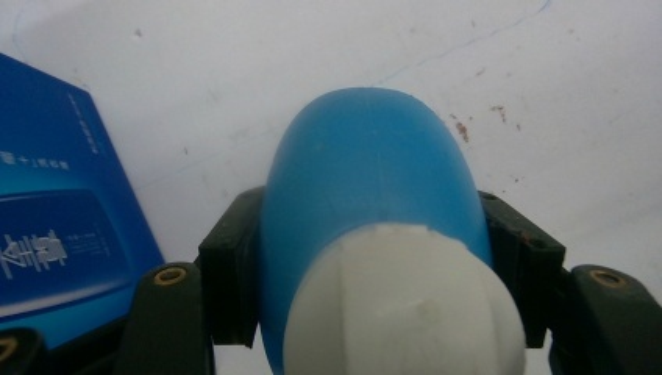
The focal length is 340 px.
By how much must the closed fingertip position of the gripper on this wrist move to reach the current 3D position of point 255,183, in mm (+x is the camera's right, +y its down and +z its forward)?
(-69, -11, 152)

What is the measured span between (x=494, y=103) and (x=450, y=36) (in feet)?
0.206

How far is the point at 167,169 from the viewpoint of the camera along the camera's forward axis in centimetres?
26.7

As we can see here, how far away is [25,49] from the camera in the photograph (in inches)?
10.58

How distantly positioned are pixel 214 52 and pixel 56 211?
0.157 m

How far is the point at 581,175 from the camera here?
263 millimetres

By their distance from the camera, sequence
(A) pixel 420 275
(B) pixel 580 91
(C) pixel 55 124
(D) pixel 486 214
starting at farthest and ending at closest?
(B) pixel 580 91 > (C) pixel 55 124 > (D) pixel 486 214 > (A) pixel 420 275

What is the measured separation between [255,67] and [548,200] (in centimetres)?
25.2

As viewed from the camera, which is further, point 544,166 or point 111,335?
point 544,166

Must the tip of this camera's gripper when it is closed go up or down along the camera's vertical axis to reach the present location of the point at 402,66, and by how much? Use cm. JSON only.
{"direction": "up", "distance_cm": 10.3}

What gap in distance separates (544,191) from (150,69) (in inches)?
12.78

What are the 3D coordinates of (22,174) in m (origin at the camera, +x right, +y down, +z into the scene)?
(-0.159, -0.007, 0.173)

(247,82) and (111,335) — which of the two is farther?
(247,82)

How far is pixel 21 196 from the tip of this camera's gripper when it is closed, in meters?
0.173

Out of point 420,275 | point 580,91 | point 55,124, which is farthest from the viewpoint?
point 580,91

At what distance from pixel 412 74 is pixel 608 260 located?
21.1 centimetres

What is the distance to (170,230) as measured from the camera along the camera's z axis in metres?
0.267

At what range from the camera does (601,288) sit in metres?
0.063

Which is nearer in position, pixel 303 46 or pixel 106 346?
pixel 106 346

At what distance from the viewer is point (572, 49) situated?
0.263 m

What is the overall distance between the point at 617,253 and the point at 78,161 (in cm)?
39.6

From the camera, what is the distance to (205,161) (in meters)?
0.267

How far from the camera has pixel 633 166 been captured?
0.860 feet

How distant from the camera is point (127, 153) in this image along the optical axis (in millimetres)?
267

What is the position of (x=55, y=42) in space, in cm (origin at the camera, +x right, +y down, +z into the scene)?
(-22.0, -11.6, 26.9)

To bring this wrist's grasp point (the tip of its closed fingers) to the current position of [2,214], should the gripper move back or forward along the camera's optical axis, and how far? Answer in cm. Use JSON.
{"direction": "forward", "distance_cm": 4.1}

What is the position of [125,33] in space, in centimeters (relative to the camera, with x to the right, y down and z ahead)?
(-16.4, -12.3, 26.8)
